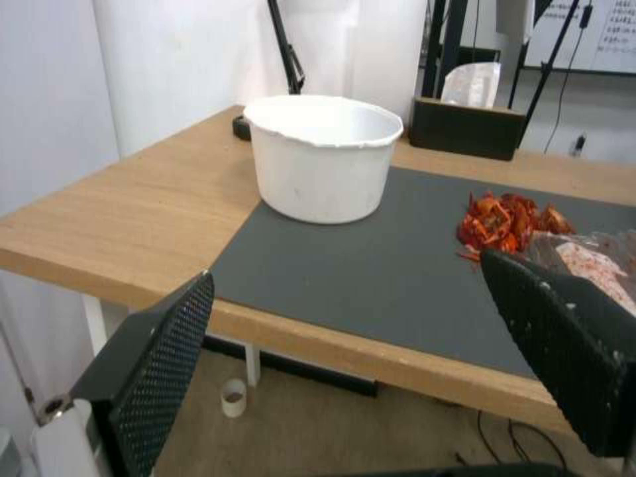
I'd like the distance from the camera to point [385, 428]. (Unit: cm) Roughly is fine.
112 cm.

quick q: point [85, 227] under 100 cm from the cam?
Yes.

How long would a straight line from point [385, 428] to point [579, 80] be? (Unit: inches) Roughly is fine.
103 in.

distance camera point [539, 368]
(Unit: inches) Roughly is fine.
3 in.

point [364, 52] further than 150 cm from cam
No.

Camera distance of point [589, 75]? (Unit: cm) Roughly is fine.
241 cm.

